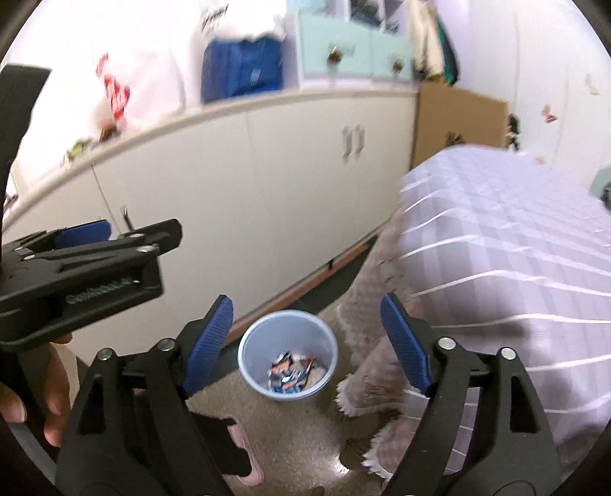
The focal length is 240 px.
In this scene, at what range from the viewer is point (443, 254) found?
0.520ft

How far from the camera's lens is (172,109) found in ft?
1.61

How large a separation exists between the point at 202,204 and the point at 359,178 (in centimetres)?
61.7

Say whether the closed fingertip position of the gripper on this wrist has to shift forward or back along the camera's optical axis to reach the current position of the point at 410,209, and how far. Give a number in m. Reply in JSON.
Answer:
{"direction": "forward", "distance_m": 0.101}

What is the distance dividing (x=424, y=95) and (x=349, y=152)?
553 millimetres

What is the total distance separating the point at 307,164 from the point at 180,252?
453 millimetres

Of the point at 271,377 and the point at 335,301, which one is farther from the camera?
the point at 335,301

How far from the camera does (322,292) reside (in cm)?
100.9

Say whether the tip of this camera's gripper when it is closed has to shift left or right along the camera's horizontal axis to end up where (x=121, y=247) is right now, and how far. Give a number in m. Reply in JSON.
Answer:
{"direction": "left", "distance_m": 0.083}

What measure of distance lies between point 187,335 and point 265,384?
28.60 inches

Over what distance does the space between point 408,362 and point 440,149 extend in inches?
46.12

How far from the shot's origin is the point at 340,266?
44.29 inches

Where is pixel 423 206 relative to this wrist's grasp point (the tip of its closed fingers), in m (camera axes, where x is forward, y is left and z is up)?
(0.083, -0.113, 0.066)

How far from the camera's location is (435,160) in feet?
0.95

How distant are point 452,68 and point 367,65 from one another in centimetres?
63.3

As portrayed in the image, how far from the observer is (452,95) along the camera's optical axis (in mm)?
770

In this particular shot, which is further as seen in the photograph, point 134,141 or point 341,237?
point 341,237

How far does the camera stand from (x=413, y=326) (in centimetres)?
8.5

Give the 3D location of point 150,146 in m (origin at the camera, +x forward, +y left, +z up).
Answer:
(0.386, 0.329, 0.186)

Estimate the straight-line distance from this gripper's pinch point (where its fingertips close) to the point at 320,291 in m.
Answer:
0.92

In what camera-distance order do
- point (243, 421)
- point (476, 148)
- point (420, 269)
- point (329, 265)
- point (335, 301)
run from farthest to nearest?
1. point (329, 265)
2. point (335, 301)
3. point (243, 421)
4. point (476, 148)
5. point (420, 269)

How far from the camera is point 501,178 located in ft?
0.81

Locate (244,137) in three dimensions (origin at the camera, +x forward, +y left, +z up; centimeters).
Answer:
(52.8, 15.5, 24.2)

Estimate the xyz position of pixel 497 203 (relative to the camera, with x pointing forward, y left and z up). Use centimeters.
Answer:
(19.1, -20.4, 3.5)

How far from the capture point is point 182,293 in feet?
2.00

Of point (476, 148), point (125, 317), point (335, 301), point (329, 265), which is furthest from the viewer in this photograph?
point (329, 265)

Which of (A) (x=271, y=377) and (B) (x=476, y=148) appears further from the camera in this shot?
(A) (x=271, y=377)
